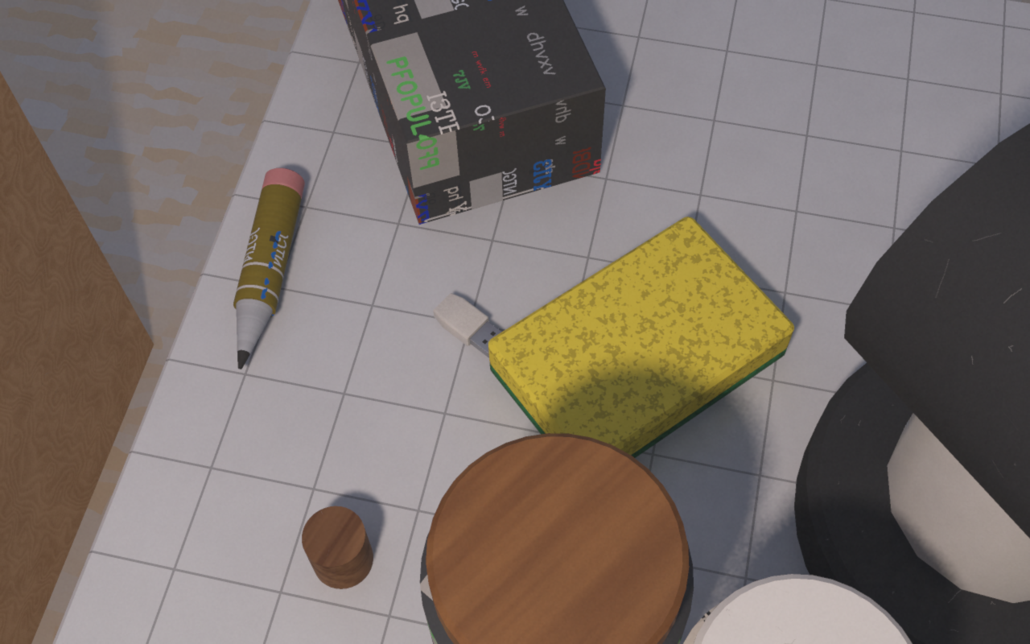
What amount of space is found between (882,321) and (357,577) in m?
0.232

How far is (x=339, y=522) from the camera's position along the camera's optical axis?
1.608 feet

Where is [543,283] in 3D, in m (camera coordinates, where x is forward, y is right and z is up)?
(0.574, 0.013, 0.017)

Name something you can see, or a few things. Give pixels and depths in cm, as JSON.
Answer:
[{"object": "marker", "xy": [266, 257], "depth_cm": 56.2}, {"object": "sponge", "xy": [641, 343], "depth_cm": 53.0}]

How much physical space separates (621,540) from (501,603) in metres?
0.039

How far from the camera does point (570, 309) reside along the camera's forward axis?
539 mm

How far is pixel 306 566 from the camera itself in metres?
0.511

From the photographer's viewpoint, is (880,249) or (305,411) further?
(880,249)

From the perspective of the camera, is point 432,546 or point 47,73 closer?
point 432,546

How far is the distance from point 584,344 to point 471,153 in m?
0.100

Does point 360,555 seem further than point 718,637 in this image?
Yes

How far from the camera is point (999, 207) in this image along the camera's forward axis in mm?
357

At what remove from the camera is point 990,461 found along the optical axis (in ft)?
1.216

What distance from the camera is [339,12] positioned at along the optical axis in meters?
0.656

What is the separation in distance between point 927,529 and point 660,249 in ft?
0.548

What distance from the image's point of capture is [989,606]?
1.517ft

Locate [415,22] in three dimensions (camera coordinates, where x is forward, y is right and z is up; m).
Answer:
(0.568, -0.045, 0.135)

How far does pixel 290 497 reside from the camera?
52.5cm
